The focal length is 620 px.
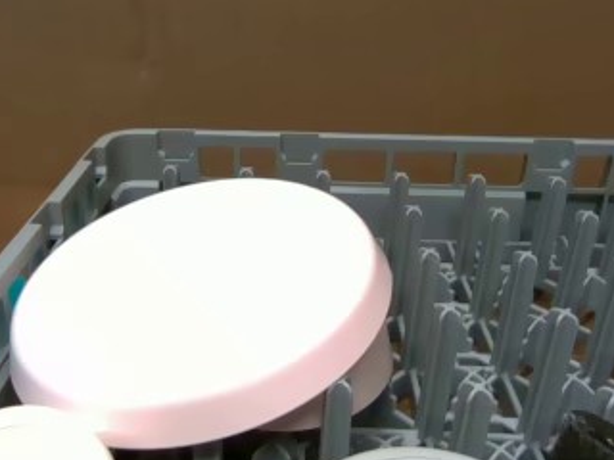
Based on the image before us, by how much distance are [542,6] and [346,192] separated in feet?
0.817

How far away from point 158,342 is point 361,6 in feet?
1.303

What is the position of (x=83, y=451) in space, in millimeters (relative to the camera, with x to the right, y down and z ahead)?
(-66, 66, 180)

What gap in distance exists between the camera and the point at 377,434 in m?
0.317

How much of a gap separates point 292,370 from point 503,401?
16.3 centimetres

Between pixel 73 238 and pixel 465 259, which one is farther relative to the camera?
pixel 465 259

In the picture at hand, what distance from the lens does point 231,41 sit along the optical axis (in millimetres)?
561

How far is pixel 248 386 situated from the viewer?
0.771 ft

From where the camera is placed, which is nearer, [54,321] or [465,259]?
[54,321]

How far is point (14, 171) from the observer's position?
622mm

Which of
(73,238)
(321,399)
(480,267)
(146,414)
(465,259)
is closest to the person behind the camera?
(146,414)

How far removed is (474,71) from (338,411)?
0.413 m

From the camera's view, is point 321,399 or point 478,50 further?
point 478,50

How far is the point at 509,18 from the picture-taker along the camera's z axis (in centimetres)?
55.5

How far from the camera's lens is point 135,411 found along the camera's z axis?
8.85 inches

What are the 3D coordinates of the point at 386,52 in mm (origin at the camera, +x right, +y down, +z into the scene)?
(71, -161, 568)

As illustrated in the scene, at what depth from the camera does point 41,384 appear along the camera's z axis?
23.8 cm

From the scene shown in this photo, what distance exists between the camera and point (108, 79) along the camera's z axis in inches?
22.70

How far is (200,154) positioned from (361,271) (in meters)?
0.231

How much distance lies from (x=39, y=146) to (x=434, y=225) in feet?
1.298

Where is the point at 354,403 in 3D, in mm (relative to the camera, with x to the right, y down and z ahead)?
(19, 71, 259)

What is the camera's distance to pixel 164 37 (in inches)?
21.99

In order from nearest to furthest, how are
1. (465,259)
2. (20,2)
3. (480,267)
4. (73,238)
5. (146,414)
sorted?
(146,414)
(73,238)
(480,267)
(465,259)
(20,2)
